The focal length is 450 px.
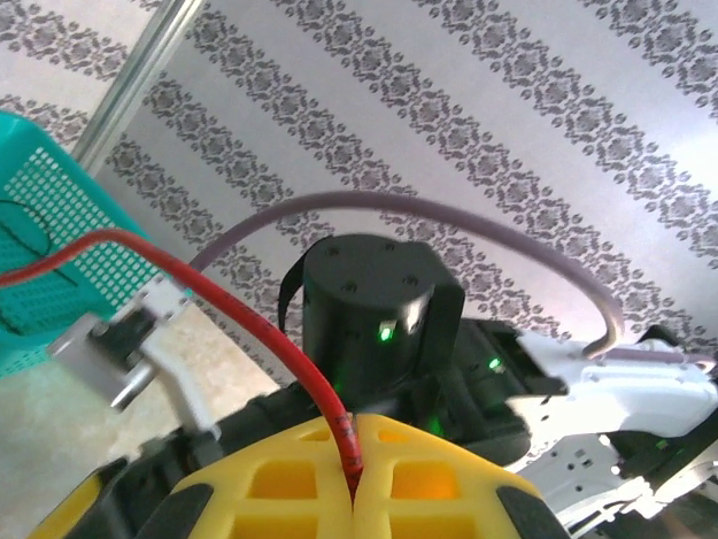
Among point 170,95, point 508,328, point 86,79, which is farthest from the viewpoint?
point 170,95

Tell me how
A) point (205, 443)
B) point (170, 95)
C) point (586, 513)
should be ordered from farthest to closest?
point (170, 95) > point (586, 513) > point (205, 443)

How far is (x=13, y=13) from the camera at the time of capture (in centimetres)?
54.7

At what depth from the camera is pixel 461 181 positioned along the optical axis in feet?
2.269

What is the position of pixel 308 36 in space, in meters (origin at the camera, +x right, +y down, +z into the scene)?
(-0.079, -0.363, 0.700)

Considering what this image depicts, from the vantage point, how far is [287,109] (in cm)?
72.7

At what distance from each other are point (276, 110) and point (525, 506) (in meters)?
0.748

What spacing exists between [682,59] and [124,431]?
82.8 cm

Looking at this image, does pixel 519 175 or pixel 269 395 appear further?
pixel 519 175

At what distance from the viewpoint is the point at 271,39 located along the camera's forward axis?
0.712m

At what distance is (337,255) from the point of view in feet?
0.657

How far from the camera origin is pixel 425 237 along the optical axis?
0.717 meters

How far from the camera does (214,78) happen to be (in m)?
0.742

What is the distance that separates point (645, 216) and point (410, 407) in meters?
0.585

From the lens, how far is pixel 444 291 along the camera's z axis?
0.637 feet

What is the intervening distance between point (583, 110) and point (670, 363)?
0.423 m

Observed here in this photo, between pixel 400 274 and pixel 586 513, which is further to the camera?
pixel 586 513

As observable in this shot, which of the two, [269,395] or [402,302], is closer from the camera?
[402,302]

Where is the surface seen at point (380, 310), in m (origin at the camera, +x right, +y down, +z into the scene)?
(0.008, 0.016, 0.175)

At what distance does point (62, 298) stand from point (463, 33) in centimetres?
64.8

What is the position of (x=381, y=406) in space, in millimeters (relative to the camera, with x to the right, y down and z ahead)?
(11, 64, 212)

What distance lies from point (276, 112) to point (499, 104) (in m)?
0.346

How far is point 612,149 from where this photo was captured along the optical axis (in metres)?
0.641
